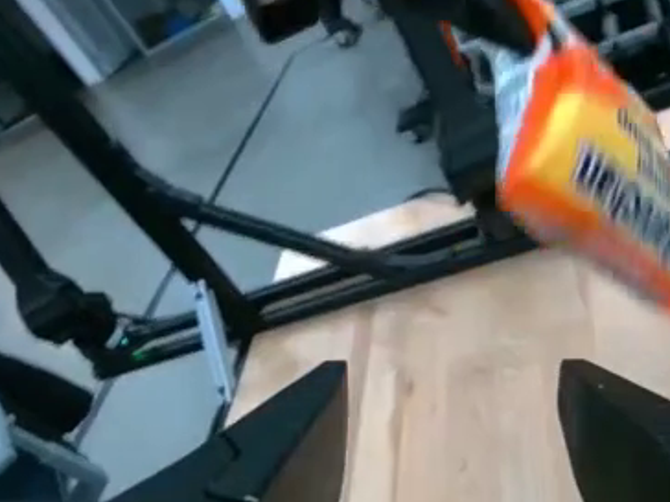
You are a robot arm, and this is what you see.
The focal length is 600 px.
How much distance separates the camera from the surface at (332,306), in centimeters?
I'd say 75.2 centimeters.

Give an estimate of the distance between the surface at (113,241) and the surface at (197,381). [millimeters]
I'd say 1602 millimeters.

